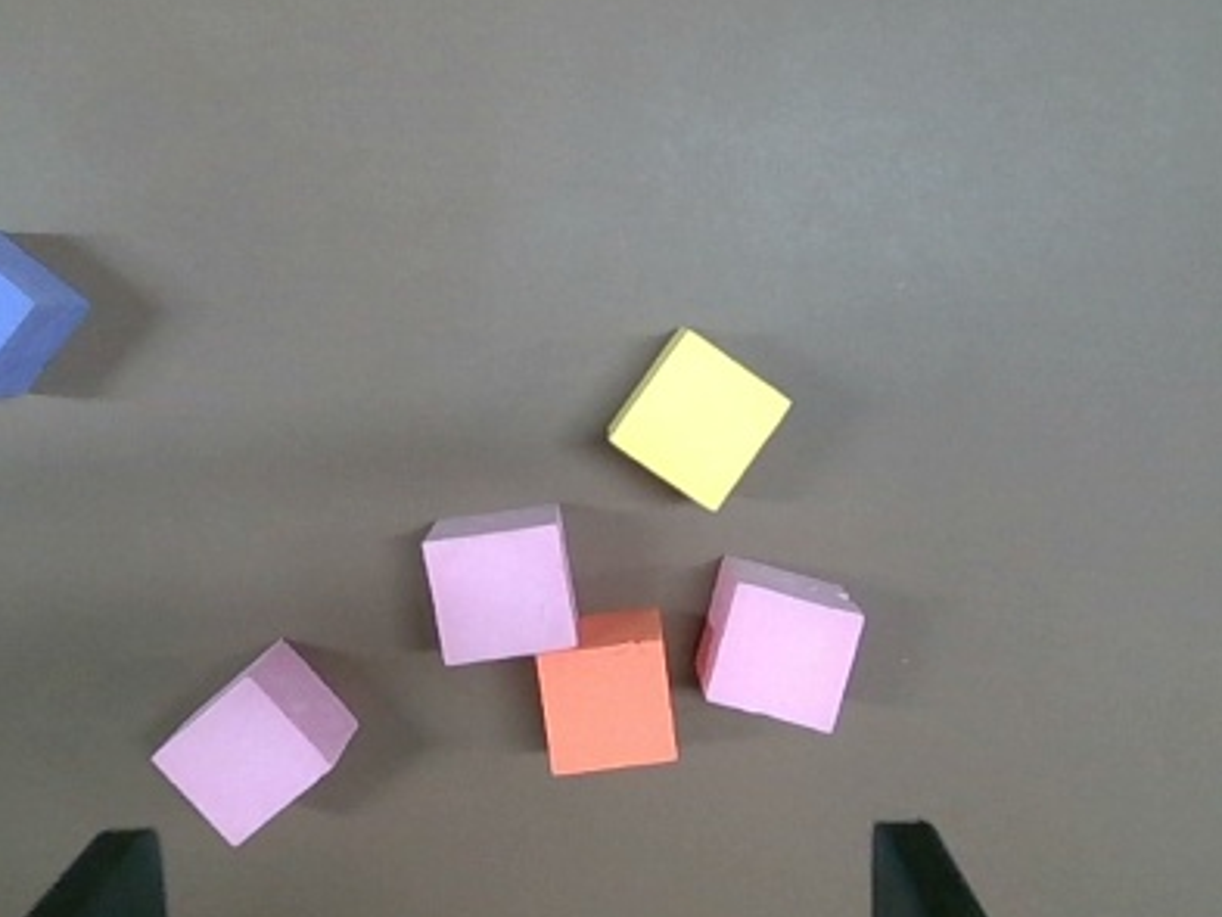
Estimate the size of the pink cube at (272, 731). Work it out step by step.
Physical size ≈ 8.2 cm
Endpoints: (192, 802), (326, 686)
Apparent size = √((326 - 192)² + (802 - 686)²) = 177 px
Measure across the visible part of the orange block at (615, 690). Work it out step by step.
Physical size ≈ 5.9 cm
Endpoints: (541, 700), (668, 684)
Apparent size = √((668 - 541)² + (700 - 684)²) = 128 px
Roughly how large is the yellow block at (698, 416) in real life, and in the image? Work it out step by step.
Physical size ≈ 6.1 cm
Endpoints: (659, 473), (736, 364)
Apparent size = √((736 - 659)² + (473 - 364)²) = 133 px
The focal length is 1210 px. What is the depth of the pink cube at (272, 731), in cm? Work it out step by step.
Distance = focal length × physical size / apparent size = 1210 × 8.2 / 177 = 56.1 cm
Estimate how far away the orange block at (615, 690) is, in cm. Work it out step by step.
Distance = focal length × physical size / apparent size = 1210 × 5.9 / 128 = 55.8 cm
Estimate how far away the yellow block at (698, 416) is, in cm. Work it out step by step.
Distance = focal length × physical size / apparent size = 1210 × 6.1 / 133 = 55.5 cm
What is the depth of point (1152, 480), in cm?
60.7
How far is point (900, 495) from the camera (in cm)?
61.0
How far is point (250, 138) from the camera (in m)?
0.60
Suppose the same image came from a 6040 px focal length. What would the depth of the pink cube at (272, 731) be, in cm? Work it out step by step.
Distance = focal length × physical size / apparent size = 6040 × 8.2 / 177 = 279.8 cm
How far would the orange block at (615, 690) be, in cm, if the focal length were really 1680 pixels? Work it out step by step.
Distance = focal length × physical size / apparent size = 1680 × 5.9 / 128 = 77.4 cm
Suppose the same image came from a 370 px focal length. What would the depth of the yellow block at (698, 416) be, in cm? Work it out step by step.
Distance = focal length × physical size / apparent size = 370 × 6.1 / 133 = 17.0 cm
